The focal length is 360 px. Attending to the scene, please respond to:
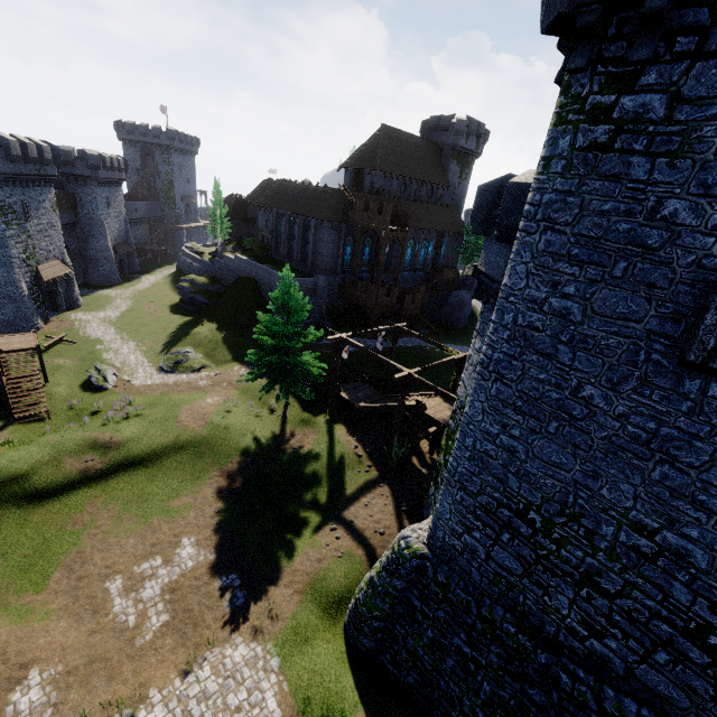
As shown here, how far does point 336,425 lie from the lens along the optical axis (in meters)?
26.3

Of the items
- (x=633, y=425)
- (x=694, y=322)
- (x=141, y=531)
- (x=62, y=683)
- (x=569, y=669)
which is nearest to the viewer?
(x=694, y=322)

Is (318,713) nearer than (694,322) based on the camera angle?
No

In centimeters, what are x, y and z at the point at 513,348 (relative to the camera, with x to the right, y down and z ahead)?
(371, -23, 858)

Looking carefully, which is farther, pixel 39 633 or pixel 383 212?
pixel 383 212

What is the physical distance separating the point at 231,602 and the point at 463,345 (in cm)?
4085

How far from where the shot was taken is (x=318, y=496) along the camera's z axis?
20.6 meters

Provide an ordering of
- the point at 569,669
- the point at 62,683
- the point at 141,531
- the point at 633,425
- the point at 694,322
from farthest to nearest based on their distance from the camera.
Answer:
the point at 141,531, the point at 62,683, the point at 569,669, the point at 633,425, the point at 694,322

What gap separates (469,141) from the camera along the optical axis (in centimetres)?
5203

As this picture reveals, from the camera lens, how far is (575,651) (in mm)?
8805

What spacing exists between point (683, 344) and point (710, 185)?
2.58 metres

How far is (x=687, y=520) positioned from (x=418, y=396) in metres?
19.1

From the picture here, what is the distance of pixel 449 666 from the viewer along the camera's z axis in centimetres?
1107

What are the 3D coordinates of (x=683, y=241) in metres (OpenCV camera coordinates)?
(5.51, -1.98, 6.07)

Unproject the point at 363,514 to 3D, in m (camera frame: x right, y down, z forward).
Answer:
(0.27, 8.45, 19.38)

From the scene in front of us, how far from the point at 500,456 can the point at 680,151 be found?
23.2 feet

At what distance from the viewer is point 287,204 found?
4300 centimetres

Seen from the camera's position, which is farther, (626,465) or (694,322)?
(626,465)

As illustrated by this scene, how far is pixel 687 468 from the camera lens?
21.6ft

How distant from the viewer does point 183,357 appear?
3325 centimetres

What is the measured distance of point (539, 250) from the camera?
7766mm

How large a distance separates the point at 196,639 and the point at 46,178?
149 ft

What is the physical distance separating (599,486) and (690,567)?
6.15 feet
